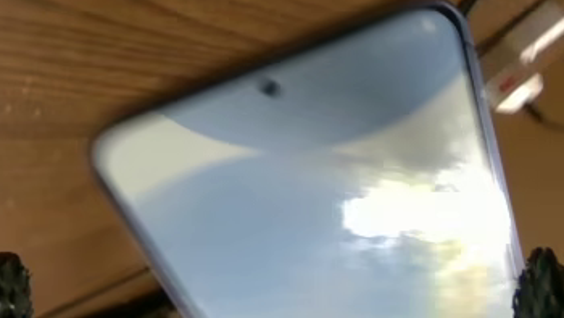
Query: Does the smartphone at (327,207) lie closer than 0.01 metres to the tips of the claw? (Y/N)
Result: N
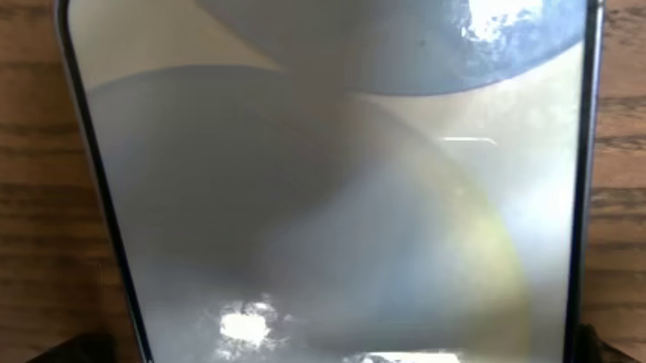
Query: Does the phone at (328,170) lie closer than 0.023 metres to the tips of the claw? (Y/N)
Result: N
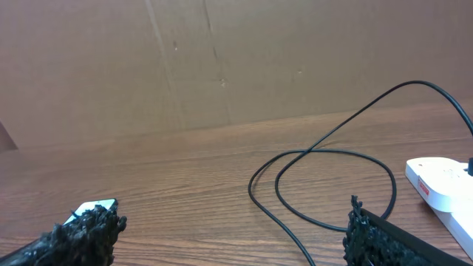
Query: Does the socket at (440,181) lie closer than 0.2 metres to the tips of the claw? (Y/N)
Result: N
